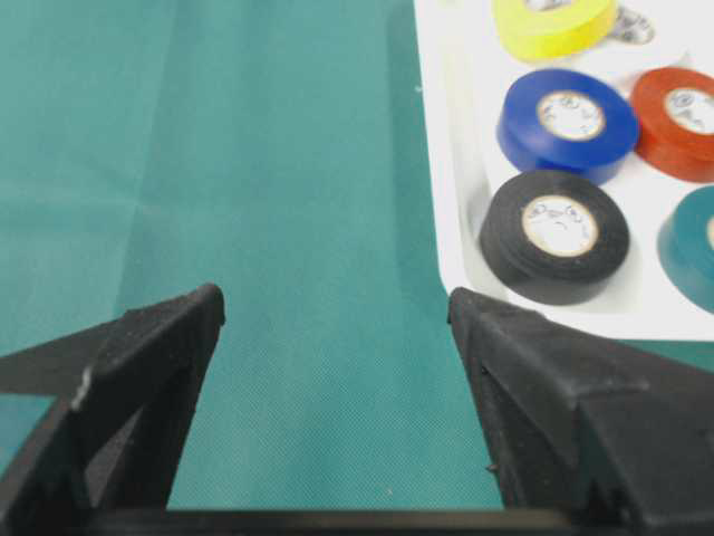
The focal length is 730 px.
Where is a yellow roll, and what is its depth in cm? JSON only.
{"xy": [547, 28], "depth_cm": 42.0}
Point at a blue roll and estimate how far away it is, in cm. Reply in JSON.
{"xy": [566, 122], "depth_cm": 39.3}
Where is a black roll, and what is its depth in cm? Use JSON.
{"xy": [553, 239], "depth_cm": 35.3}
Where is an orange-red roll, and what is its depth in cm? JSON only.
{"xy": [675, 144], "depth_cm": 38.9}
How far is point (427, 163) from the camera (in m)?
0.397
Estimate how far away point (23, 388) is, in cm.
9.0
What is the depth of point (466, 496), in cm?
29.9
